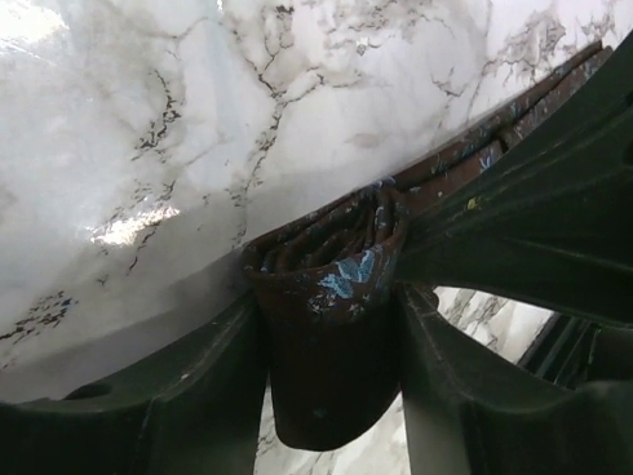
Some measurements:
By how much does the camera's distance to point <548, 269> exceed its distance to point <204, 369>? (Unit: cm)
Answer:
6.1
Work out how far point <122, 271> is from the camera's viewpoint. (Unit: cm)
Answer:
12.2
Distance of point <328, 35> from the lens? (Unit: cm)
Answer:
16.3
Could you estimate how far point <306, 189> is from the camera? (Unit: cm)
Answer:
16.4
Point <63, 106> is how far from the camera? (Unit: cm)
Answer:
10.8
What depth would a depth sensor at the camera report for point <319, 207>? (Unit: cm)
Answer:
16.9
